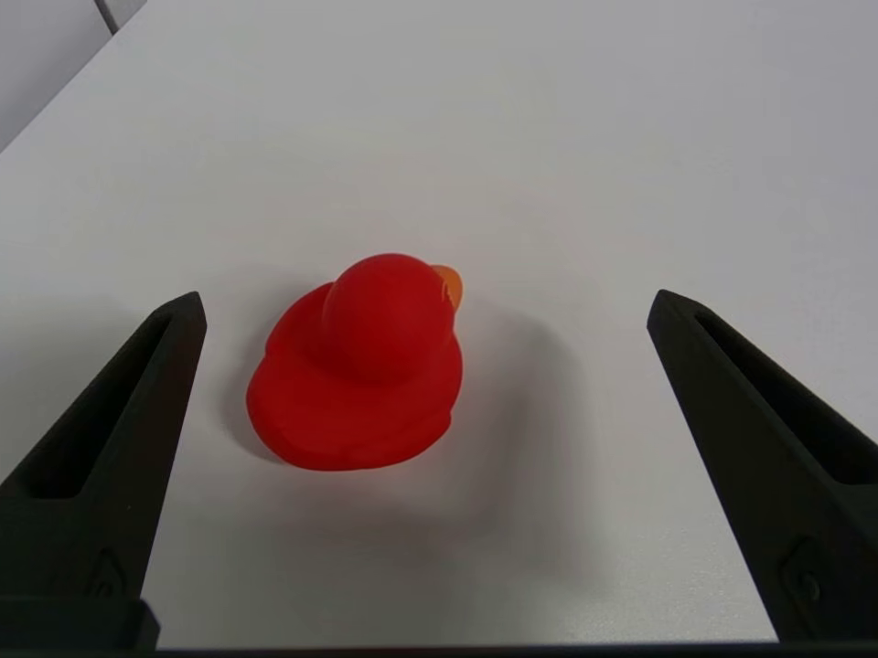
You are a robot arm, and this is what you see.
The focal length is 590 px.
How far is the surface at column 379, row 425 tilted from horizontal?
~21 deg
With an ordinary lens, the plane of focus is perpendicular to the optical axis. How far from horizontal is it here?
~24 deg
